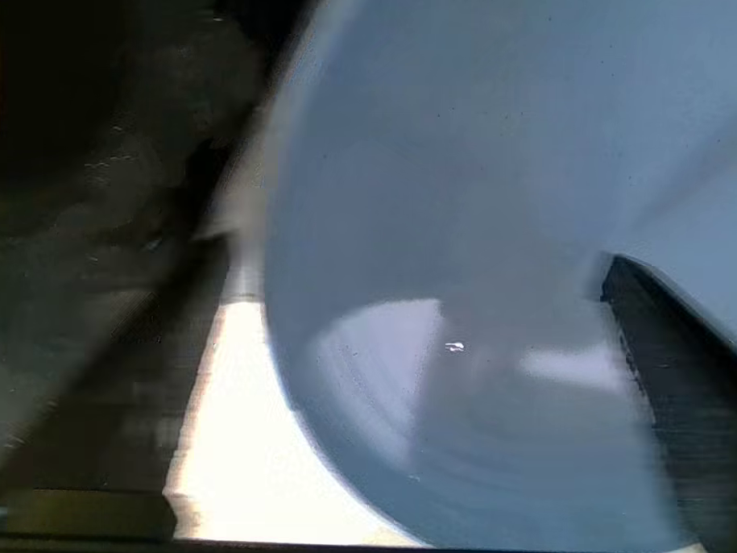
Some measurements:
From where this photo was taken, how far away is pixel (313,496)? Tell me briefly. Approximately 0.178 metres.
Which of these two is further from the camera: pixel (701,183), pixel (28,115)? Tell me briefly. Farther: pixel (701,183)
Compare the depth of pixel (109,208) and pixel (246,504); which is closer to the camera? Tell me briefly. That would be pixel (109,208).
